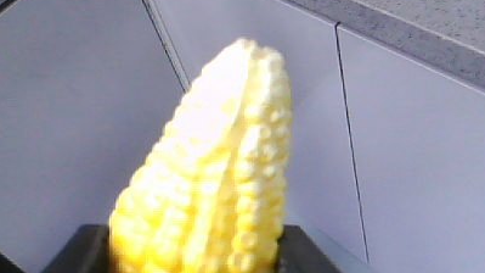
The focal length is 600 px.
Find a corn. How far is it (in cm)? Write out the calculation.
Location: (196, 223)
Endpoints: (110, 231), (277, 240)
Size in the image = sqrt((277 - 110)**2 + (240 - 231)**2) = 167 px
True size ~ 2.9 cm
Distance = focal length * true size / size in the image = 600 * 2.9 / 167 = 10.4 cm
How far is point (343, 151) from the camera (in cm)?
81.3
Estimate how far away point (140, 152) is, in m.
1.214
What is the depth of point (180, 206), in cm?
10.1
